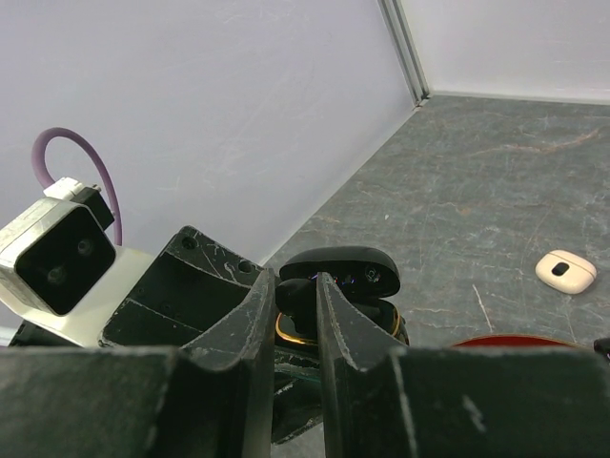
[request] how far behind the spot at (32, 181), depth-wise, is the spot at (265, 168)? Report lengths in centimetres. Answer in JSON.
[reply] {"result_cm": 20}
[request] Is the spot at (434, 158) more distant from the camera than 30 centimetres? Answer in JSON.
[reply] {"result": true}
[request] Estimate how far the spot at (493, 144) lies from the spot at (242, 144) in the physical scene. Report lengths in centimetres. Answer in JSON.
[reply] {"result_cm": 44}
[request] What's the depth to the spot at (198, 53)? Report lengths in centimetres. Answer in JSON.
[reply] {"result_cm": 60}
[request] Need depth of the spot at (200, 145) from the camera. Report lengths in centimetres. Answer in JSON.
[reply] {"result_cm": 65}
